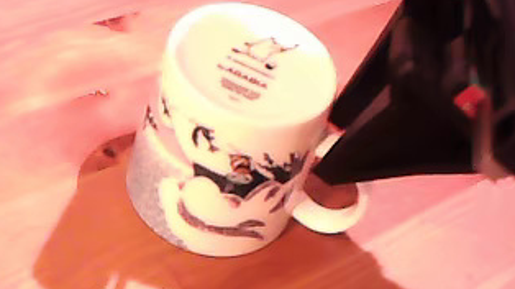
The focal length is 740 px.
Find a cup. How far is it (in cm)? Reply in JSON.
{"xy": [230, 133], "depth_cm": 28.5}
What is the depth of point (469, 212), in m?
0.394
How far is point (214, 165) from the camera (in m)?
0.298
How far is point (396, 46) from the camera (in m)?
0.246
